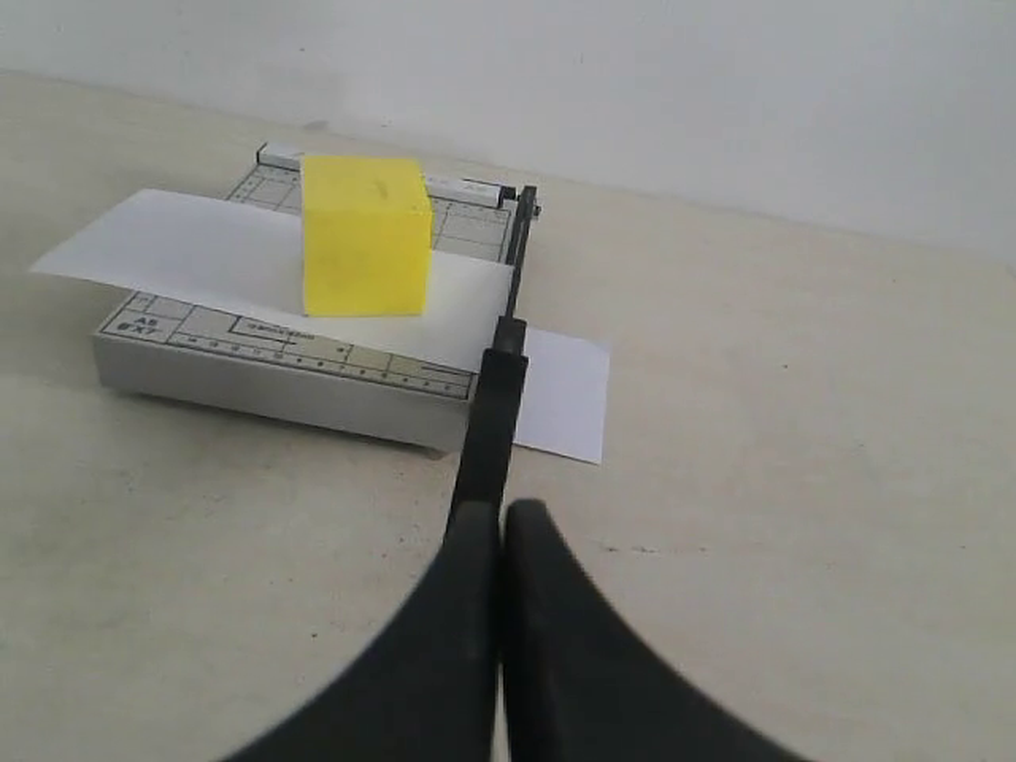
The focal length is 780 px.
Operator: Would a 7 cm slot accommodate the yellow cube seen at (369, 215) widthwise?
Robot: Yes.
